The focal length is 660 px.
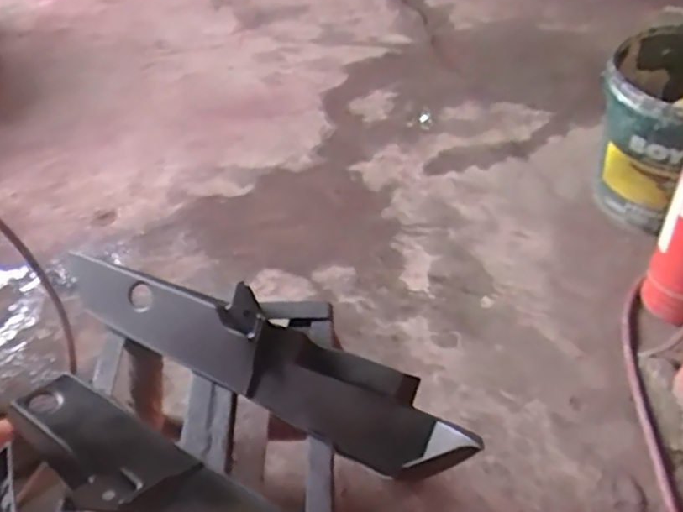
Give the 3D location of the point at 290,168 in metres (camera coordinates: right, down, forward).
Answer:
(-0.123, -0.210, 1.579)

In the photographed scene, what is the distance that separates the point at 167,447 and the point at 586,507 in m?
0.649

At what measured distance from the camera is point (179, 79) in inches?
73.09

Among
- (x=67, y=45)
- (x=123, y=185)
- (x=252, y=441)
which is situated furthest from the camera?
(x=67, y=45)

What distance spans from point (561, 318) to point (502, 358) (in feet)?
0.504

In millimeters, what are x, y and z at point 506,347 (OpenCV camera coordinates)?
(290, 161, 1165)

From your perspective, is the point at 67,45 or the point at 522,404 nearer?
the point at 522,404

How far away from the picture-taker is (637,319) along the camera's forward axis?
1.170 metres

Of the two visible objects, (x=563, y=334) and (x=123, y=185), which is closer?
(x=563, y=334)

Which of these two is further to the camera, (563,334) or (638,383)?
(563,334)

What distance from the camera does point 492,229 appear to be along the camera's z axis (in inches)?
53.57

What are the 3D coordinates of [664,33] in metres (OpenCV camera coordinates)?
(0.662, -0.458, 1.374)

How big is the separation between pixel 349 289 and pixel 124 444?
70.6 centimetres

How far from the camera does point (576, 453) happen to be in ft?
3.366

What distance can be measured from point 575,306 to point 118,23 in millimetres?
1622

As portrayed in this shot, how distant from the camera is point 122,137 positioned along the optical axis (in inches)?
67.44

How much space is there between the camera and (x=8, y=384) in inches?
45.35

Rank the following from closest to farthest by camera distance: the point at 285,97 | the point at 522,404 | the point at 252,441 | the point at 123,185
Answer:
1. the point at 252,441
2. the point at 522,404
3. the point at 123,185
4. the point at 285,97

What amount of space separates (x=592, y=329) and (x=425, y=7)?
1.323m

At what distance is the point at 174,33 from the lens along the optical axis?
2069 mm

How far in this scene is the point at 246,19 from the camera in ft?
6.868

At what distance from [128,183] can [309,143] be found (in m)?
0.438

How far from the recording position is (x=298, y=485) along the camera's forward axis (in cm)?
101.8
